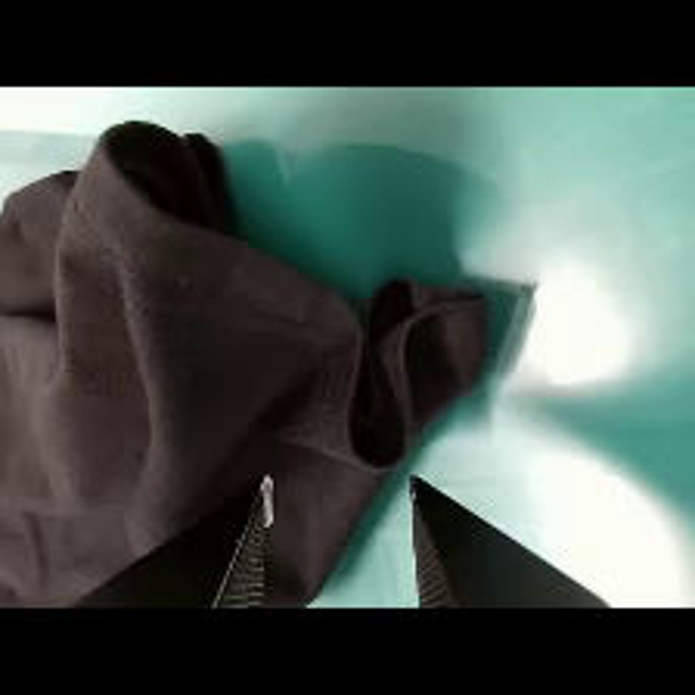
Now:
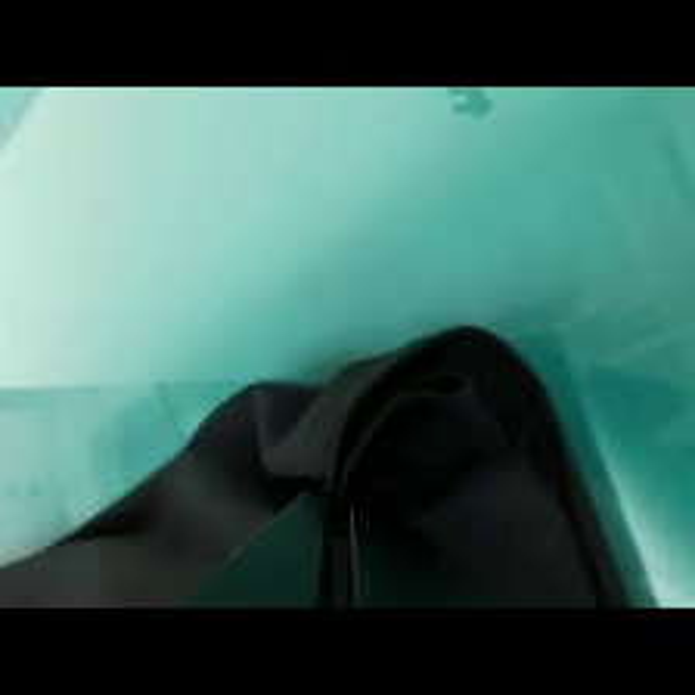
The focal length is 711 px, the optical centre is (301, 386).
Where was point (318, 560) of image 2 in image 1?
on the gripper
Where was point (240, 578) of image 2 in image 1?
on the gripper
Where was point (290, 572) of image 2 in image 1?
on the gripper
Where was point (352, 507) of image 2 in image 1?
on the gripper
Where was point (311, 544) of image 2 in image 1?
on the gripper
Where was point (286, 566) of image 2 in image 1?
on the gripper
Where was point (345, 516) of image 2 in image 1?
on the gripper
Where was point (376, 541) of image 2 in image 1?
on the gripper
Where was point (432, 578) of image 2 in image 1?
on the gripper
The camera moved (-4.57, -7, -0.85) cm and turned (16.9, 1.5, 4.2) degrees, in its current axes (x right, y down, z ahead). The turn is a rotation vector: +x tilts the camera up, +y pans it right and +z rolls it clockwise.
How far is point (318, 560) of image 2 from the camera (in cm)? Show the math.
Match in image 1: it moves with the camera, so can't triangulate
Estimated depth ≈ 12.4 cm
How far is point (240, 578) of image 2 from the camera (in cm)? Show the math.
Match in image 1: it moves with the camera, so can't triangulate
Estimated depth ≈ 11.5 cm
